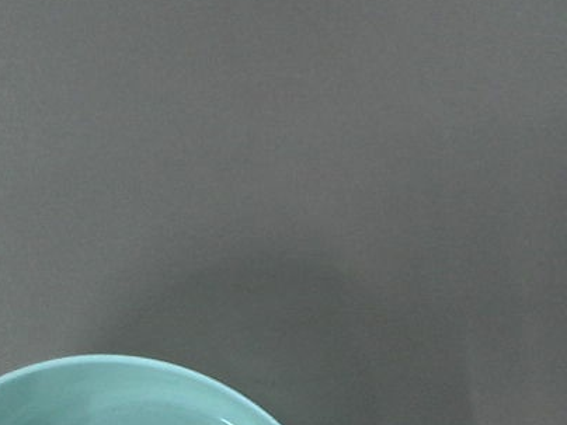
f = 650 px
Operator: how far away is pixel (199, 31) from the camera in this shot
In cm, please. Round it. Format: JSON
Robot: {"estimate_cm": 20}
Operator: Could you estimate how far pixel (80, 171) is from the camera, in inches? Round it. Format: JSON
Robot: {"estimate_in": 8}
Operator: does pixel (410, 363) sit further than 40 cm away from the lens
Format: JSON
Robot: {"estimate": false}
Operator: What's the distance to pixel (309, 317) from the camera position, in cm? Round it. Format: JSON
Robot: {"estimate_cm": 19}
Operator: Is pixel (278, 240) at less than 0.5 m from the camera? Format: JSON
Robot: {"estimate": true}
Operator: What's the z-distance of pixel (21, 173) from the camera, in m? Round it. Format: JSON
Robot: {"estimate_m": 0.20}
